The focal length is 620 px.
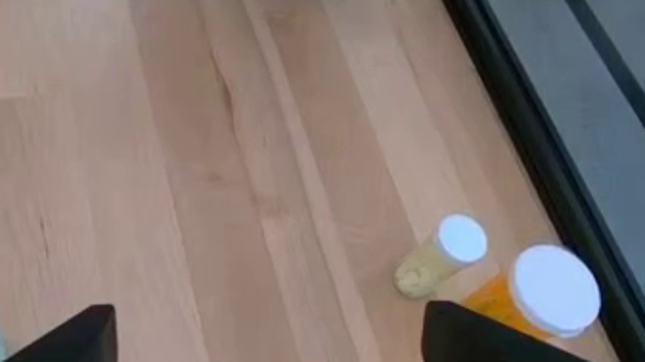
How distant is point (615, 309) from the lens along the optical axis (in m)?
0.396

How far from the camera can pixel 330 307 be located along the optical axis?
1.156 feet

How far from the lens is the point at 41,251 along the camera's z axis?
12.36 inches

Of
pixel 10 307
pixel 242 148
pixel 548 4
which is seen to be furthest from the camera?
pixel 548 4

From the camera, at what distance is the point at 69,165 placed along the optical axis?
0.345 m

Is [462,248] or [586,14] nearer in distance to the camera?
[462,248]

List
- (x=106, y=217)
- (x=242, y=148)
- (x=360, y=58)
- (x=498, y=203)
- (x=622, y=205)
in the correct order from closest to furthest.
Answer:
(x=106, y=217)
(x=242, y=148)
(x=498, y=203)
(x=360, y=58)
(x=622, y=205)

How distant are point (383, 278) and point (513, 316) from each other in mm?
78

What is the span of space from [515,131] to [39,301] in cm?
33.4

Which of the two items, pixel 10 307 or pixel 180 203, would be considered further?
pixel 180 203

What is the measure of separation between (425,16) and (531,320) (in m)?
0.268

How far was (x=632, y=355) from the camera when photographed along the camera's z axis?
1.272 feet

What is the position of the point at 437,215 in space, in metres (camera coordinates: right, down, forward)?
(0.071, 0.023, 0.407)

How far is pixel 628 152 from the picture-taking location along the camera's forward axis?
1804 millimetres

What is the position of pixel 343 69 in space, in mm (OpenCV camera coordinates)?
(13, -77, 446)

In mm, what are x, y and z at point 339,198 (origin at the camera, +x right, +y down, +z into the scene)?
(9, 11, 392)

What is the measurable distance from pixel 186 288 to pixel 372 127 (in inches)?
6.78

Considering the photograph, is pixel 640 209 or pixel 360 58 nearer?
pixel 360 58

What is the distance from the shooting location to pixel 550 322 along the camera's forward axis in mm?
312

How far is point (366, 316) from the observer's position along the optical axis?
35.7 centimetres

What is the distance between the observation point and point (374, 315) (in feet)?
1.175

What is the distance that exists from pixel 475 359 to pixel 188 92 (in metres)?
0.331

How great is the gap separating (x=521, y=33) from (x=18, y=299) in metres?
1.843
